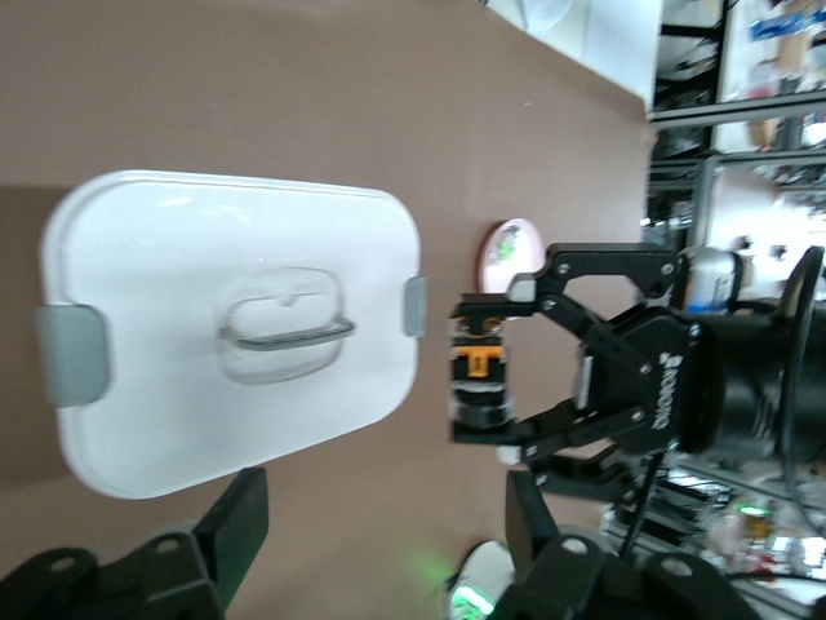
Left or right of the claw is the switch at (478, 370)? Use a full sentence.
The lateral correction needed for the switch at (478, 370) is to the right.

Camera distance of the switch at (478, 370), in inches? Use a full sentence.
The camera is separated from the switch at (478, 370) by 10.2 inches.

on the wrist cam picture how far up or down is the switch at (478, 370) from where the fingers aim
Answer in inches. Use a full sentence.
The TCP, moving up or down in the tool frame to center on the switch at (478, 370), needs to go 1.0 inches up.

